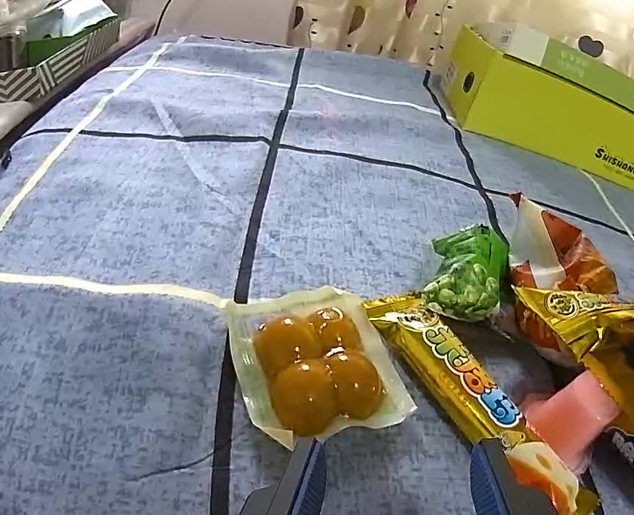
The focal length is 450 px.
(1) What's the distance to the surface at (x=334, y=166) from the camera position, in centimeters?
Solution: 31.5
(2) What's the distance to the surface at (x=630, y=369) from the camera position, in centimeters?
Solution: 14.9
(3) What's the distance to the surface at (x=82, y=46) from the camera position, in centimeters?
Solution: 44.0
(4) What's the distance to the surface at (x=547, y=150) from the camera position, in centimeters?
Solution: 44.0
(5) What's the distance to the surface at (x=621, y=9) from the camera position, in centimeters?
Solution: 55.7
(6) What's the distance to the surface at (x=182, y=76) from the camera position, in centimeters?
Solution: 41.4
